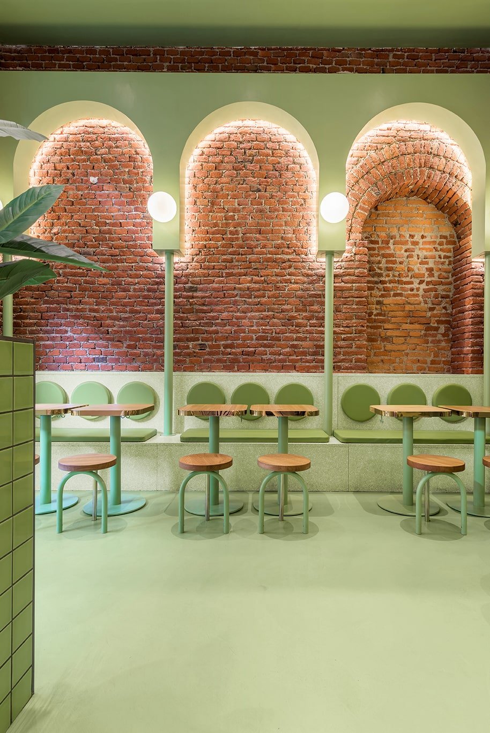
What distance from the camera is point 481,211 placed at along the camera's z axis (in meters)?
4.41

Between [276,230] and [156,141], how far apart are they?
1557mm

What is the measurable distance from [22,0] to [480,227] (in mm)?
5098

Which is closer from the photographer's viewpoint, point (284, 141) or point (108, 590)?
point (108, 590)

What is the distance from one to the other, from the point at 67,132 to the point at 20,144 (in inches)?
24.1

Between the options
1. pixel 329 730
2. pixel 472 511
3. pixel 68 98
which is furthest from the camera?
pixel 68 98

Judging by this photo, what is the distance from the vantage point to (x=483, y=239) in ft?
14.2

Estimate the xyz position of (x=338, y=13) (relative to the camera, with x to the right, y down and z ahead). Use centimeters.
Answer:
(93, -353, 420)

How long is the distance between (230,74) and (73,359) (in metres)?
3.47

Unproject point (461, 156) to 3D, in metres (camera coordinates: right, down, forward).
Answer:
(2.47, -2.39, 4.79)

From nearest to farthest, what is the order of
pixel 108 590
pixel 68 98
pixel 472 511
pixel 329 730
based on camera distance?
pixel 329 730 < pixel 108 590 < pixel 472 511 < pixel 68 98

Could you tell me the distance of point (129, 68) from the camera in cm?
466

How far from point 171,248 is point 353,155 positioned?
2.36 m

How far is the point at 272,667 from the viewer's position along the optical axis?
1640 mm

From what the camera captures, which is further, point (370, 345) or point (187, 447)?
point (370, 345)

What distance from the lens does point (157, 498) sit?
3.80 m

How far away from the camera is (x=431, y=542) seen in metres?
2.87

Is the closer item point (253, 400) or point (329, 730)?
point (329, 730)

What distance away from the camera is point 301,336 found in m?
4.80

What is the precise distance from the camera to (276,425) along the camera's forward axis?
15.2 feet

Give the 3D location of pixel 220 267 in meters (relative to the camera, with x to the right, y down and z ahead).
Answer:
(-0.29, -1.13, 4.82)

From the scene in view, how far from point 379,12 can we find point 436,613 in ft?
17.1

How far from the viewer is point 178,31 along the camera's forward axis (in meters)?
4.44
